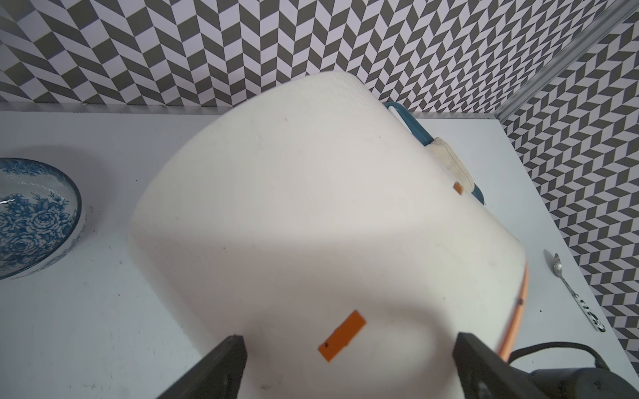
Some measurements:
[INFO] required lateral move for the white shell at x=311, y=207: Left
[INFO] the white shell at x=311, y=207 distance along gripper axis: 0.04 m
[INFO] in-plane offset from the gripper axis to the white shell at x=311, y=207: 0.01 m left and 0.04 m up
